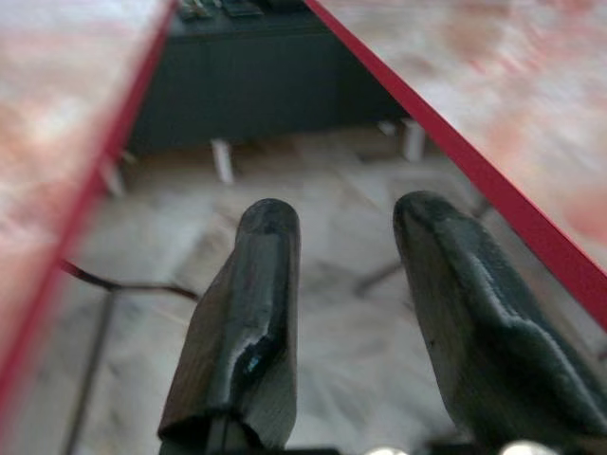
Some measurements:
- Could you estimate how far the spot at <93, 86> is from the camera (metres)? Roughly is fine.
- 0.31 m, roughly.
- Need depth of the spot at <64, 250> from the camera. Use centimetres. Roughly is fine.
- It's 17 cm away.
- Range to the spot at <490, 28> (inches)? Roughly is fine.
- 17 in or so.
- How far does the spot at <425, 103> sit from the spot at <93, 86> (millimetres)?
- 264 mm or so.
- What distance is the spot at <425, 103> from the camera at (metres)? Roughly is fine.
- 0.27 m.
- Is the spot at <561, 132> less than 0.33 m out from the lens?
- Yes
